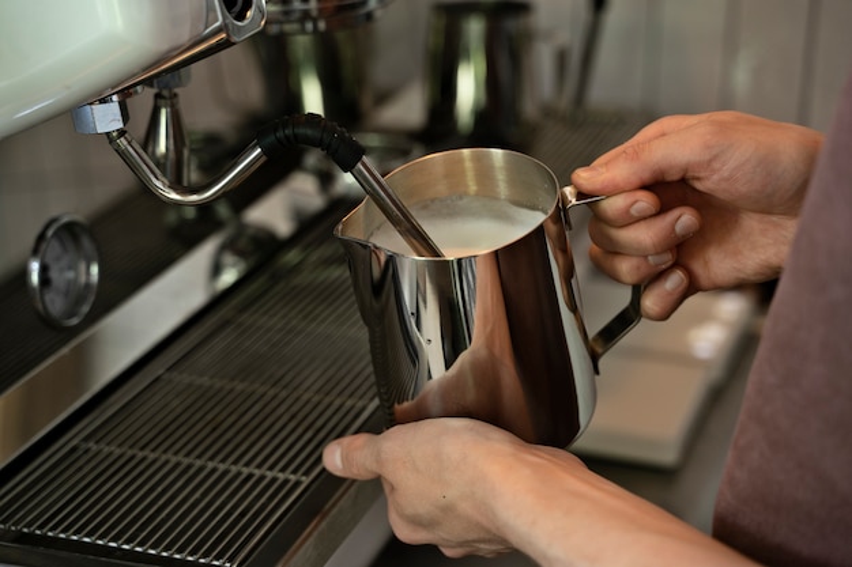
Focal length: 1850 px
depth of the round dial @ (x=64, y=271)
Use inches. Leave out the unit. 42.1
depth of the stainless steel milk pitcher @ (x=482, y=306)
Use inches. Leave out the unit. 32.2
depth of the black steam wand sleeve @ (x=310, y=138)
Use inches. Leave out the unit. 31.7
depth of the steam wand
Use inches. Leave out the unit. 32.0
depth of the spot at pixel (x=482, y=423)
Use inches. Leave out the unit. 33.1
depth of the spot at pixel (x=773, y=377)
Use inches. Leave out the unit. 28.2
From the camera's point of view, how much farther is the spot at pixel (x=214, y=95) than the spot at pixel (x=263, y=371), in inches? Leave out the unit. 11.6
